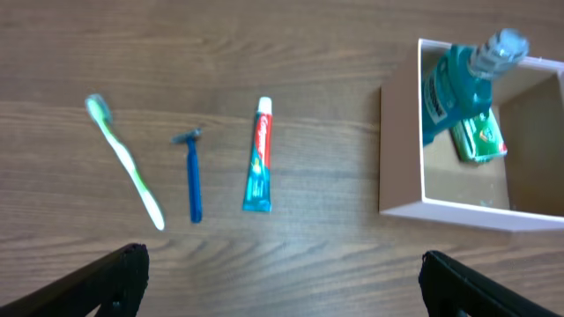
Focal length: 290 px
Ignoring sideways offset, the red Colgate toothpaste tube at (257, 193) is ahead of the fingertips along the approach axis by 22 cm.
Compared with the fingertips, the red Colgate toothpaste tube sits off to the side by 3 cm left.
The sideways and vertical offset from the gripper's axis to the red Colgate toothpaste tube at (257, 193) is 3 cm left and 12 cm down.
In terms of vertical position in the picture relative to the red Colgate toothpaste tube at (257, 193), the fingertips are further down.
